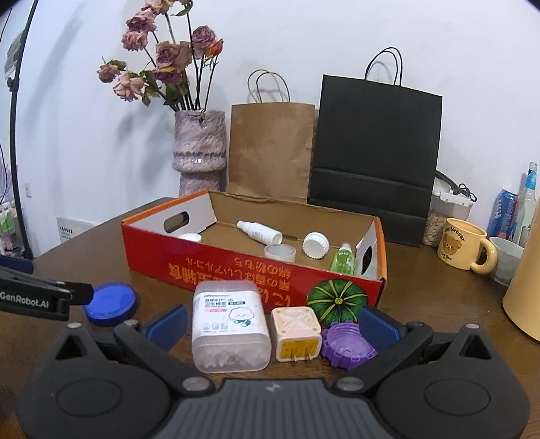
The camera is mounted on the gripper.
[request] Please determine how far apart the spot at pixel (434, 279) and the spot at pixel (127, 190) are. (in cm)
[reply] The straight-line distance between the spot at pixel (434, 279) and the spot at pixel (127, 190) is 90.6 centimeters.
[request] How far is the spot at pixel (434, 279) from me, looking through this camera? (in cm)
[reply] The depth of the spot at pixel (434, 279) is 36.3 centimeters.
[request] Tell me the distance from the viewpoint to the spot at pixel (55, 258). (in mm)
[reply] The range from the camera to the spot at pixel (55, 258) is 338 millimeters.
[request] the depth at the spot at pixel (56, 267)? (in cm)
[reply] The spot at pixel (56, 267) appears at a camera distance of 31.3 centimeters.
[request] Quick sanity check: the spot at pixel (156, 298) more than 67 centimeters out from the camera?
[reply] no
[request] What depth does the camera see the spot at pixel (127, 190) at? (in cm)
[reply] The spot at pixel (127, 190) has a depth from the camera of 80.8 centimeters.
